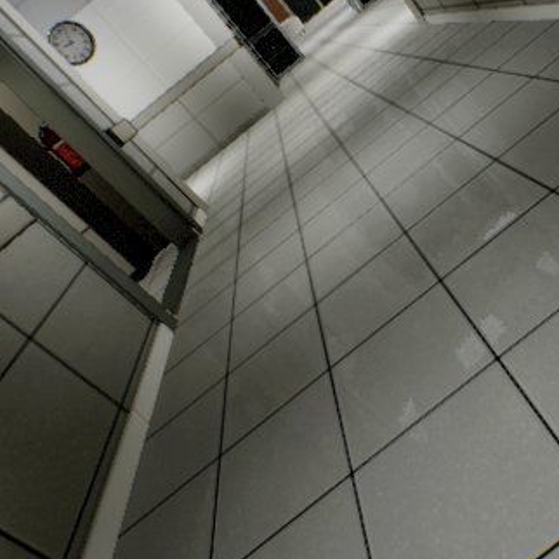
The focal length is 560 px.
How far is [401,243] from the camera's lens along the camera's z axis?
7.51ft

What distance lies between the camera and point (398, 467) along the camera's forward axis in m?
1.44

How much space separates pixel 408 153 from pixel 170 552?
2.15m

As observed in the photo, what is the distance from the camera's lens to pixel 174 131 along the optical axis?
859 cm

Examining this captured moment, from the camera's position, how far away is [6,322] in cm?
257

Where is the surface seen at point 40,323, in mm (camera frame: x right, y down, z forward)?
(-1000, 170, 2725)

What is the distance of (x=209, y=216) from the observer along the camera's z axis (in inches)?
218

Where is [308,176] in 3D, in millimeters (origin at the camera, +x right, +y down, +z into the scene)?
(238, -784, 4138)

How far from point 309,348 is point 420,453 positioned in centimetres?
86

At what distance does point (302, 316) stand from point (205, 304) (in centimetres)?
121

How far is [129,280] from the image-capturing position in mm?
3547

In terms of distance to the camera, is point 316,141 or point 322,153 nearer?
point 322,153

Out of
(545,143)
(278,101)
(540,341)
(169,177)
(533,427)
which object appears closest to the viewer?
(533,427)

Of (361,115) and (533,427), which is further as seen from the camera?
(361,115)

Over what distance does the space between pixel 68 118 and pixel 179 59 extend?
4.01m

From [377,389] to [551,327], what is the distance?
0.58 metres

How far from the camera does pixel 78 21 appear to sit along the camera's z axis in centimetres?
795

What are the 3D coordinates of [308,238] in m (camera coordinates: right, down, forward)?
(0.18, -0.24, 3.14)

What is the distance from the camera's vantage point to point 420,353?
169 centimetres

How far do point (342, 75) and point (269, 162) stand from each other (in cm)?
186

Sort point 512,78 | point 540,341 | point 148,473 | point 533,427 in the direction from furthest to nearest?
point 512,78, point 148,473, point 540,341, point 533,427

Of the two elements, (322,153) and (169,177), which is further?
(169,177)

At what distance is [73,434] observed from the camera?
2.45 metres
